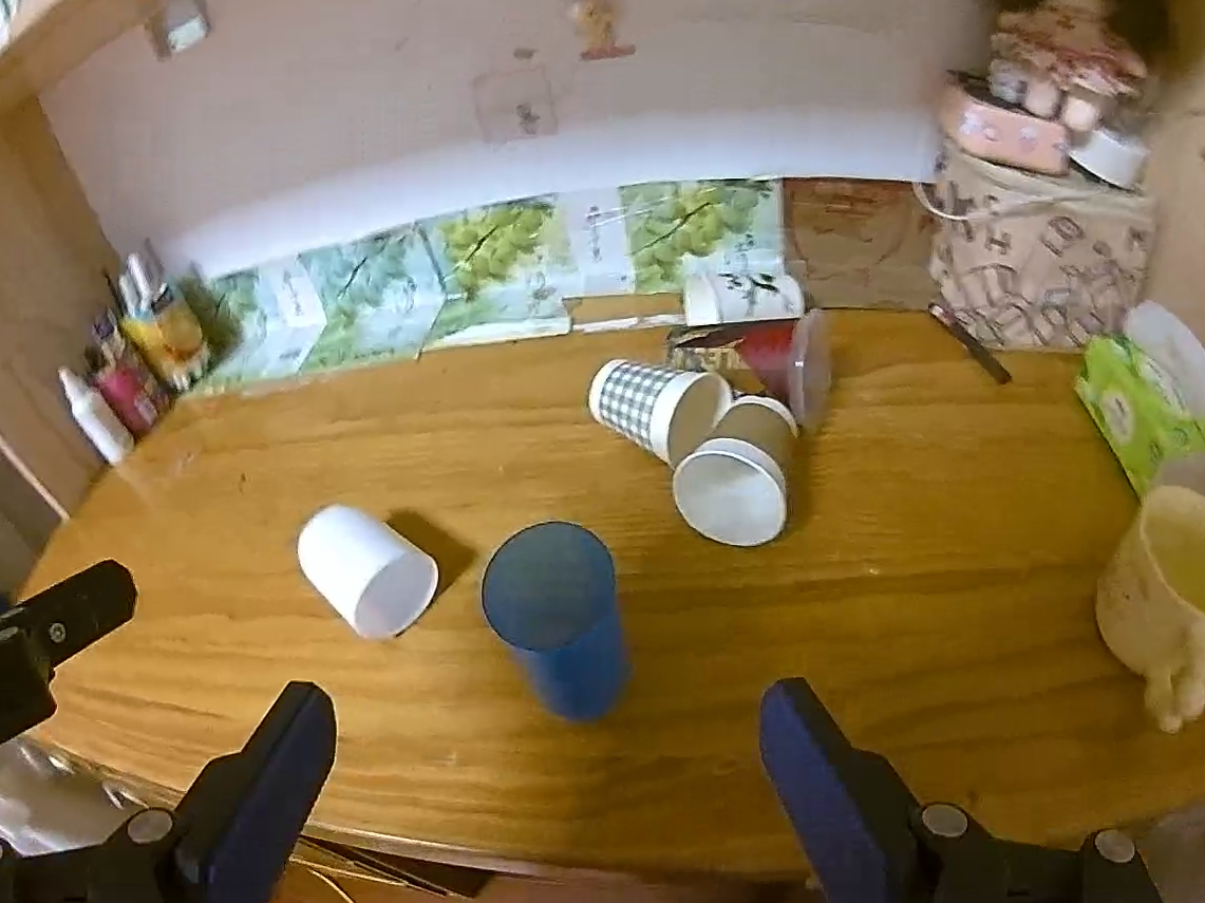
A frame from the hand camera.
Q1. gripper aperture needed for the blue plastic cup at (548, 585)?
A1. 5.5 centimeters.

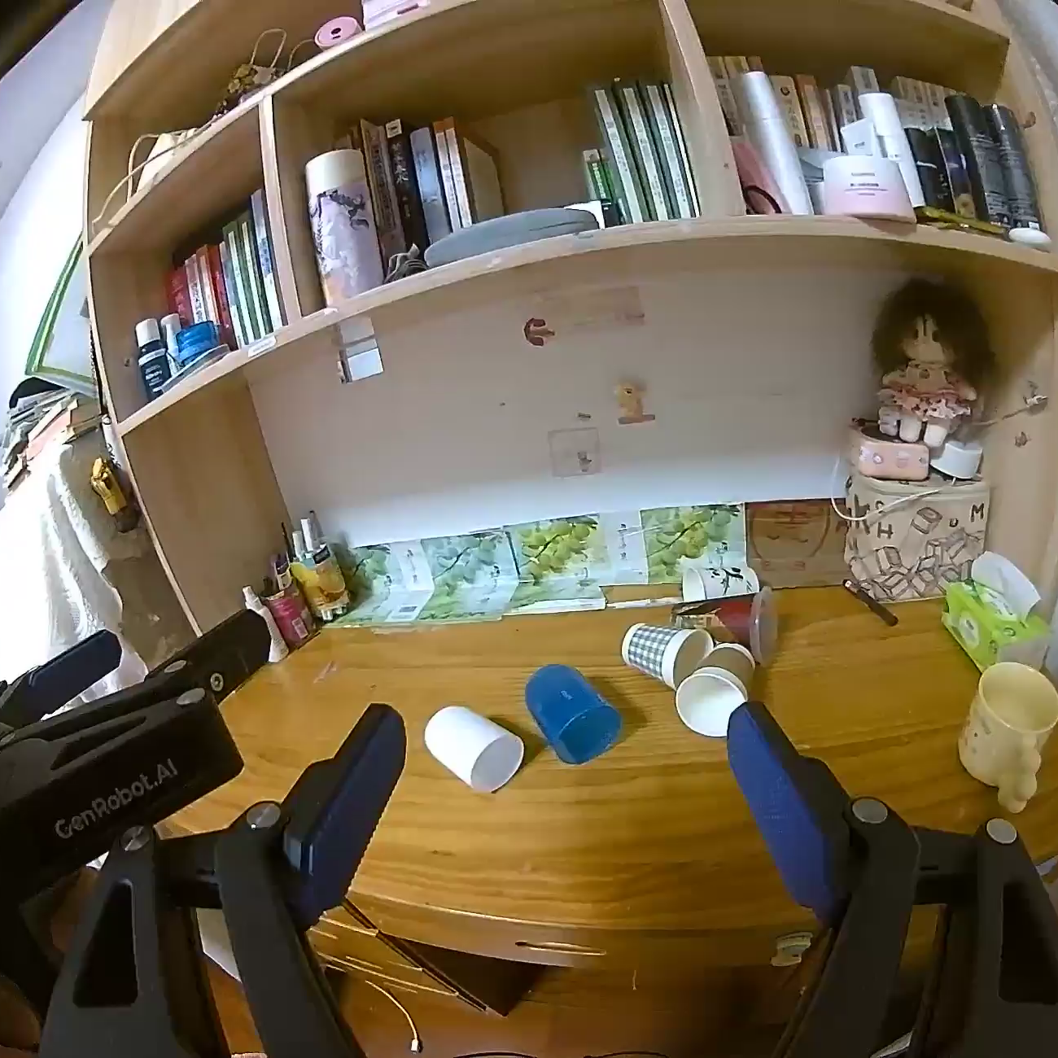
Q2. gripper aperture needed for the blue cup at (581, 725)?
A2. 6.5 centimeters.

